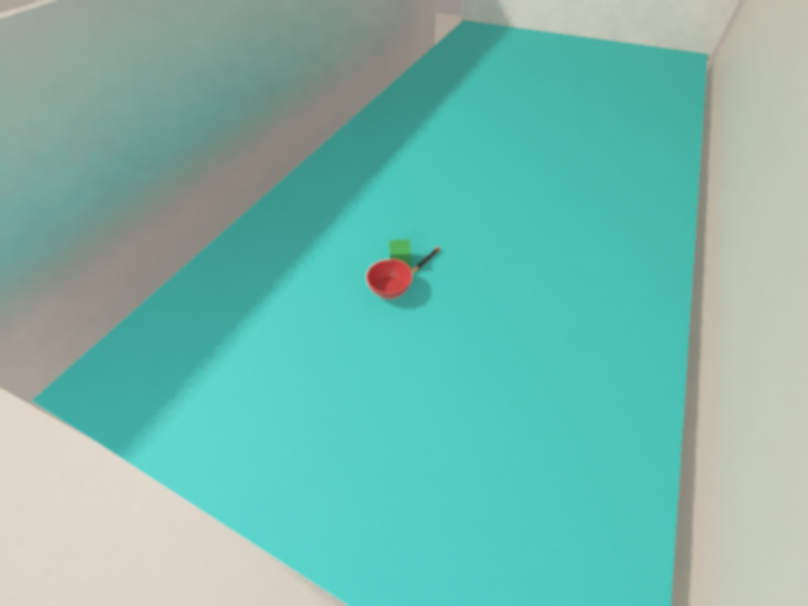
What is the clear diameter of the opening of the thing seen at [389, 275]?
~7 cm.
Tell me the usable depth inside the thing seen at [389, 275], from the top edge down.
~3 cm.
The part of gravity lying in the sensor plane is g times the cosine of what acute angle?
~51 deg.
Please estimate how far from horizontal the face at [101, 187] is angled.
~90 deg.
